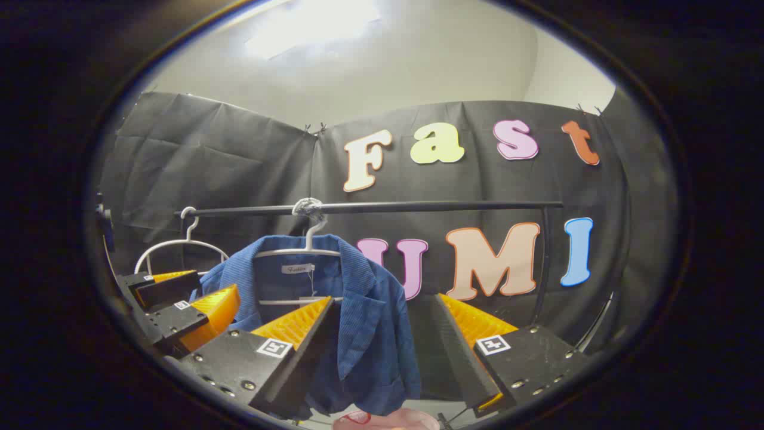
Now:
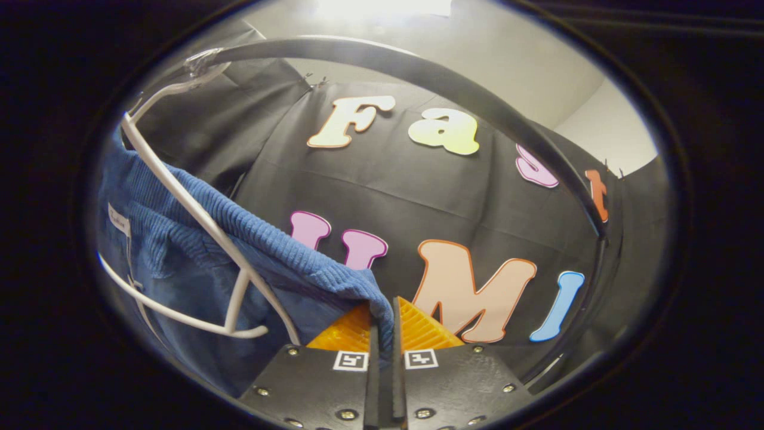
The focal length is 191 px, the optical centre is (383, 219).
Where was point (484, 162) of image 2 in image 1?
[473, 159]
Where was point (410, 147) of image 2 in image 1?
[417, 168]
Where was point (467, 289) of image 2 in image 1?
[489, 256]
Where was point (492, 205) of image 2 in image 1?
[488, 192]
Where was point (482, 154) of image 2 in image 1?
[469, 154]
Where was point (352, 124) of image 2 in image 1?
[369, 164]
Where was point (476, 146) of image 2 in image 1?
[462, 150]
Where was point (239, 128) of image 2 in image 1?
[283, 193]
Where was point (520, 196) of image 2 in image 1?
[509, 175]
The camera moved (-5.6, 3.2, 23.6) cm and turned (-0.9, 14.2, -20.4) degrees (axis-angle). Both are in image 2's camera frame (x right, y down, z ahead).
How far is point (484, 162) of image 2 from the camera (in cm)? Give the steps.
Same point in image 1: (473, 159)
Lens distortion: too large to triangulate
Estimated depth ≈ 50.4 cm
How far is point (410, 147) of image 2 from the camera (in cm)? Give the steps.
Same point in image 1: (417, 168)
Lens distortion: too large to triangulate
Estimated depth ≈ 54.8 cm
